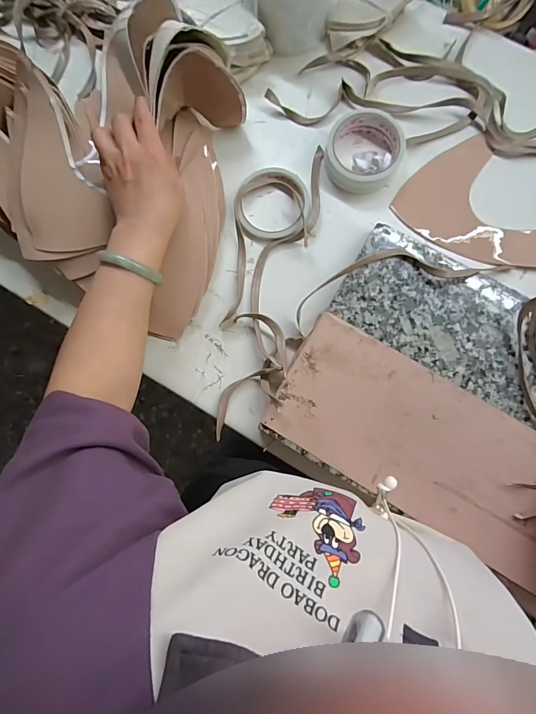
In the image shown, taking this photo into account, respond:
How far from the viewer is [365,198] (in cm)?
46.2

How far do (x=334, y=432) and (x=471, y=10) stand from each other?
55.9cm

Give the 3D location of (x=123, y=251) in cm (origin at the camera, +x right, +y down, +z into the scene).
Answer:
(-14.4, -10.5, 36.6)

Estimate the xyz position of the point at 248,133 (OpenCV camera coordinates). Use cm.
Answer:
(-2.5, -29.0, 47.6)

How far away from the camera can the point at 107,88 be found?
0.455 metres

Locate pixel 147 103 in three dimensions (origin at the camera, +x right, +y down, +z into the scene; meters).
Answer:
(-0.126, -0.267, 0.385)

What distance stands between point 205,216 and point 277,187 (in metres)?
0.104

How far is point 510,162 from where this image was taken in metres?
0.452

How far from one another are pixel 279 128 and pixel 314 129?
4.6 centimetres

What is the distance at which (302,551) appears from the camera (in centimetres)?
22.8

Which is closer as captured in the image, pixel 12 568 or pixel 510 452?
pixel 12 568

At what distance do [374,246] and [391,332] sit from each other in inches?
4.05

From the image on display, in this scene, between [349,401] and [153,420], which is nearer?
[349,401]

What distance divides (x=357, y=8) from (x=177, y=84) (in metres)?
0.247

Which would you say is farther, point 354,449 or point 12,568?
point 354,449

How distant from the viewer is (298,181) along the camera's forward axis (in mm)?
461

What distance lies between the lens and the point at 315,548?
0.232 m

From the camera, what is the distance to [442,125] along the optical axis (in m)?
0.456

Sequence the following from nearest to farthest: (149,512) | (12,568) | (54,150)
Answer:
(12,568)
(149,512)
(54,150)

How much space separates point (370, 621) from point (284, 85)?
569 millimetres

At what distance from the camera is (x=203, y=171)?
1.453ft

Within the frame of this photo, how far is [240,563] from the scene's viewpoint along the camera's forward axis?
20.6cm

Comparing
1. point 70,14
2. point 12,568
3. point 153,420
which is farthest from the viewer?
point 153,420
